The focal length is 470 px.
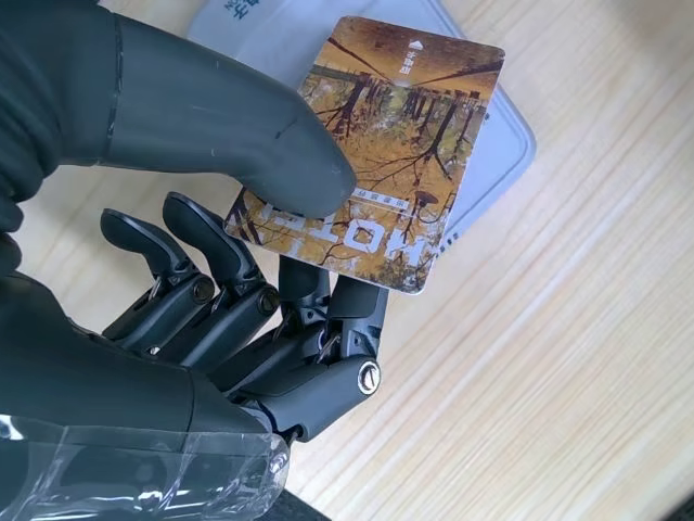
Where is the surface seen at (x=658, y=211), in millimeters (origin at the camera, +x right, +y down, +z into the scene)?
(159, -25, 239)

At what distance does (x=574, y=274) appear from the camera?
236 mm

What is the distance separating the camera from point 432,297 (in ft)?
0.724

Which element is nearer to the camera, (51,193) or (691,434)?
(51,193)

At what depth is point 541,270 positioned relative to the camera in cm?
23.2

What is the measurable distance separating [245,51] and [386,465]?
201 millimetres

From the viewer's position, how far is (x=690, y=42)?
0.227 meters

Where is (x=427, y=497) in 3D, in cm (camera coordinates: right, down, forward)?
(4.2, 12.3, 24.0)

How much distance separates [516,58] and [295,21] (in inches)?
3.94

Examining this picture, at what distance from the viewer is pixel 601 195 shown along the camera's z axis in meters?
0.232

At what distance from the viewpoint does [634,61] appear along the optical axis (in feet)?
0.733

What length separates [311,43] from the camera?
193 mm

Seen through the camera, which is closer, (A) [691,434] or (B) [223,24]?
(B) [223,24]

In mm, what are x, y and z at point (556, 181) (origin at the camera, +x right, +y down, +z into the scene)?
(100, -38, 225)

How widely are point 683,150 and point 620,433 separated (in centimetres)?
15.4

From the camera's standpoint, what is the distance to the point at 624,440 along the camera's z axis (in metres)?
0.261

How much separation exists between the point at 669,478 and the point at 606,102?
0.718 feet

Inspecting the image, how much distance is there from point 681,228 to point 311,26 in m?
0.210

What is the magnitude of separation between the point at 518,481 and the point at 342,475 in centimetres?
9.9

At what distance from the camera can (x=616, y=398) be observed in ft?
0.836
